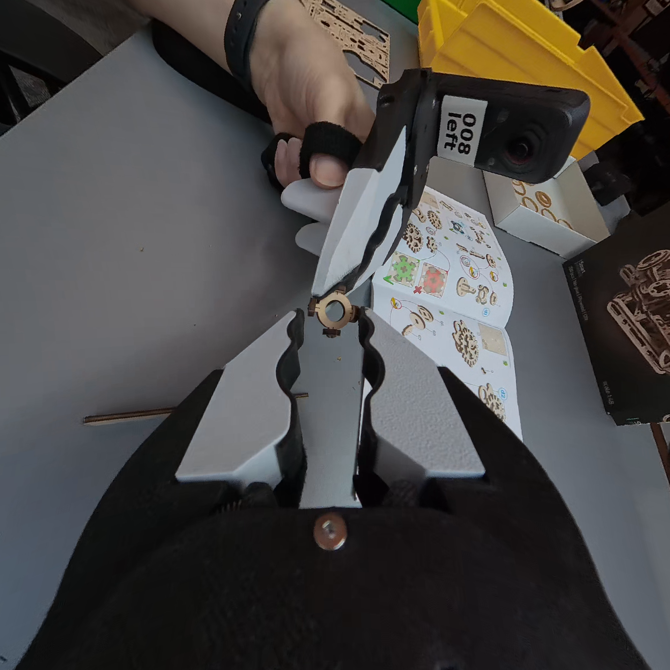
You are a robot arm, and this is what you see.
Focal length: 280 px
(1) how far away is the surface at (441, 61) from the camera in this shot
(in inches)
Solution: 13.4 inches
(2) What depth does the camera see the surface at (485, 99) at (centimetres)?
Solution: 16.6 centimetres
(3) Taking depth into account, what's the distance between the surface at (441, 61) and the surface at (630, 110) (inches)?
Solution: 11.0 inches
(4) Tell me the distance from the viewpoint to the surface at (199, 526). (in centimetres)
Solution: 5.1 centimetres
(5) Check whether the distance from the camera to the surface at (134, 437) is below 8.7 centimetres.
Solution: no
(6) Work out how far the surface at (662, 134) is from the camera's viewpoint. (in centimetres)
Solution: 158.9 centimetres
